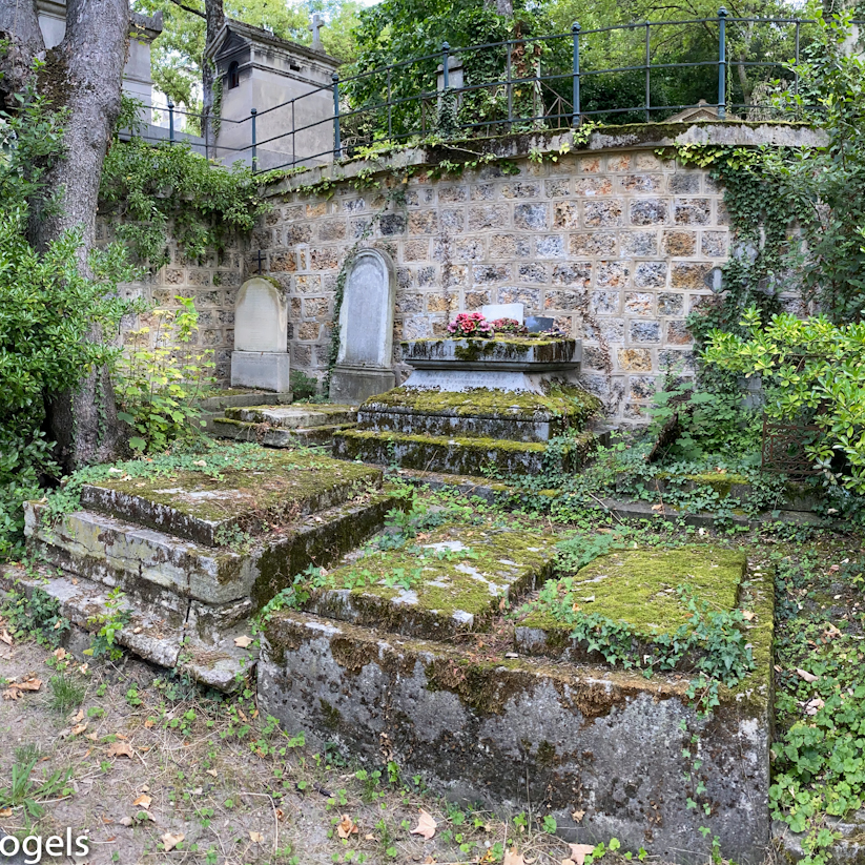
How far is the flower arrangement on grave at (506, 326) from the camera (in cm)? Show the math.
Edges: (488, 322), (526, 327)
Real size ≈ 35.1 cm
Size in pixels = sqrt((526 - 488)^2 + (327 - 322)^2) = 38 px
Focal length ≈ 750 px
Depth = focal length * real size / size in pixels = 750 * 35.1 / 38 = 692.8 cm
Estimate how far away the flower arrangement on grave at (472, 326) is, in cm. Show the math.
Edges: (446, 329), (492, 330)
Real size ≈ 40.3 cm
Size in pixels = sqrt((492 - 446)^2 + (330 - 329)^2) = 46 px
Depth = focal length * real size / size in pixels = 750 * 40.3 / 46 = 657.1 cm
